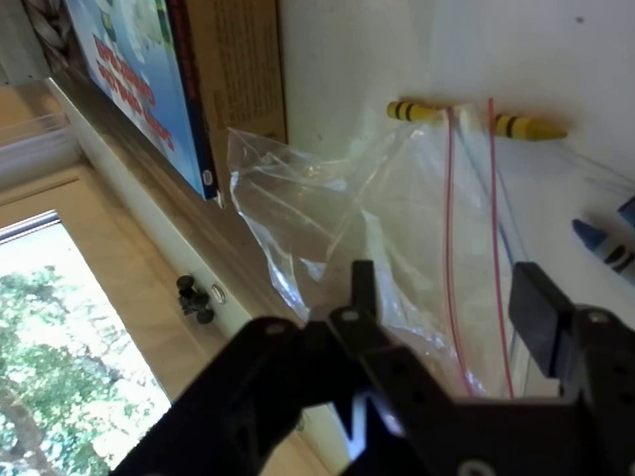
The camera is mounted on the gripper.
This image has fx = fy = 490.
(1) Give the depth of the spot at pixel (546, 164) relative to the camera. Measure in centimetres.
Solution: ~17.3cm
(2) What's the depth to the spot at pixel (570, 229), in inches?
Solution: ~6.9in
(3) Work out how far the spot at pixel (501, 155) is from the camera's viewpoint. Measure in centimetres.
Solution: ~18.7cm
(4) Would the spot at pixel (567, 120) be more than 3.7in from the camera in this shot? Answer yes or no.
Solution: Yes
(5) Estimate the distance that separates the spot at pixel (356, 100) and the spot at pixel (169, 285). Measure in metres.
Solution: ~0.271m
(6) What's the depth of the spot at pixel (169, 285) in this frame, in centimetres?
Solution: ~44.2cm
